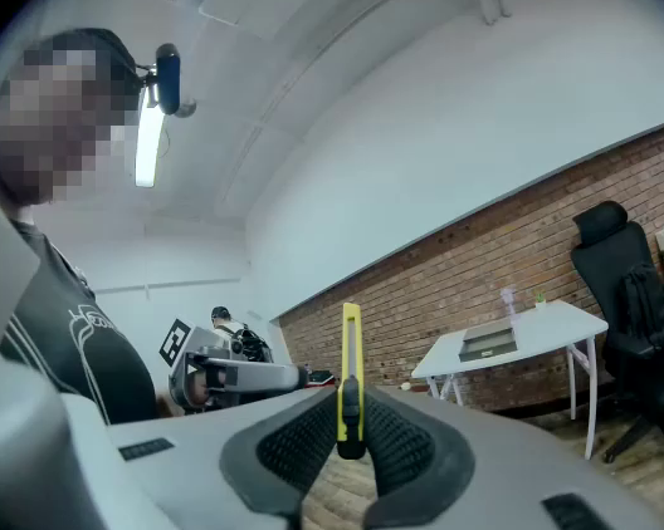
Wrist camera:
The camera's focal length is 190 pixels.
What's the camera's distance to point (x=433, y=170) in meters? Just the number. 1.06
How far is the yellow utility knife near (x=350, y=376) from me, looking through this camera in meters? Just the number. 0.10
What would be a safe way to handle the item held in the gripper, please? Keep the blade retracted and hold the handle.
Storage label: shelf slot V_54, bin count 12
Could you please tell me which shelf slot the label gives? Shelf slot V_54.
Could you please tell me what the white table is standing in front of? A brick wall.
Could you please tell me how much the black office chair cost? I can't tell the chair's price from this photo.
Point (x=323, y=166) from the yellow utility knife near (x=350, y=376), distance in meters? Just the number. 1.92
